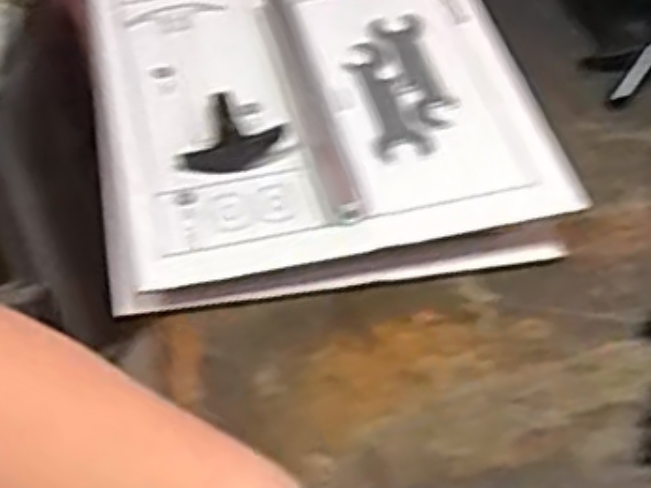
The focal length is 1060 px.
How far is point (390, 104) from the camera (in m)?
0.584
